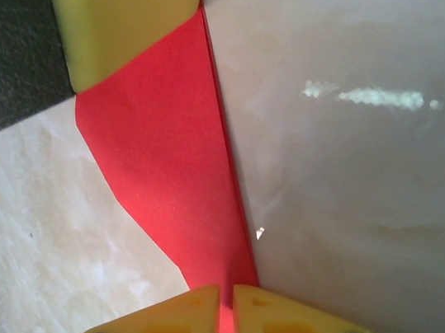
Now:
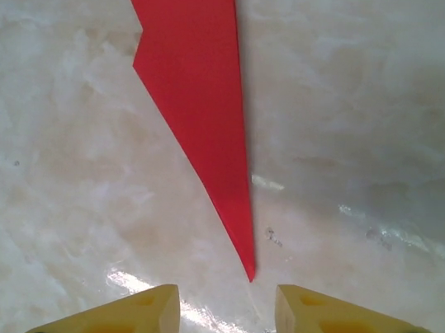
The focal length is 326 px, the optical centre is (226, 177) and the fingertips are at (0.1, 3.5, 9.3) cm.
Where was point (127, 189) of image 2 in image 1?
[121, 274]
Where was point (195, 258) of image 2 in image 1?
out of view
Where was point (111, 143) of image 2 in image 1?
[89, 210]
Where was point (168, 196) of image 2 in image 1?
[166, 289]
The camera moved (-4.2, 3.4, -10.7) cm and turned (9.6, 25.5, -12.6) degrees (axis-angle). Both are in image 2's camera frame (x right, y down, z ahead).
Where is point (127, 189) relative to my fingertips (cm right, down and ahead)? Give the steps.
Match in image 1: (121, 274)
Lens distortion: small
With the camera's turn undone = (121, 274) rotated by (-9.6, -25.5, 12.6) degrees = (-138, 326)
Parallax in x = -138 - 127 = -265 px
Pixels from centre = -138 - 226 = -364 px
Depth = (focal length * move right - pixels from centre * move ahead) / parallax = (326 * (-4.2) - (-364) * (-10.7)) / (-265) = (-1369.2 - 3894.8) / (-265) = -5264 / (-265) = 19.9 cm
Right of the camera = (x - centre x) * depth / focal length = (127 - 226) * 19.9 / 326 = -6.0 cm
Down from the camera = (y - centre y) * depth / focal length = (189 - 177) * 19.9 / 326 = 0.7 cm
Offset = (right, down, depth) - fingertips = (-6.0, 0.7, 19.9) - (0.1, 3.5, 9.3) = (-6.1, -2.8, 10.6) cm
Between the fingers? no
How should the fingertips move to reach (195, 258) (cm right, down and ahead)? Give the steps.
Match in image 1: out of view, so can't triangulate
Estimated depth: about 18.7 cm
Right of the camera = (x - centre x) * depth / focal length = (195 - 226) * 18.7 / 326 = -1.8 cm
Down from the camera = (y - centre y) * depth / focal length = (258 - 177) * 18.7 / 326 = 4.6 cm
Offset = (right, down, depth) - fingertips = (-1.8, 4.6, 18.7) - (0.1, 3.5, 9.3) = (-1.9, 1.1, 9.4) cm
Between the fingers? no
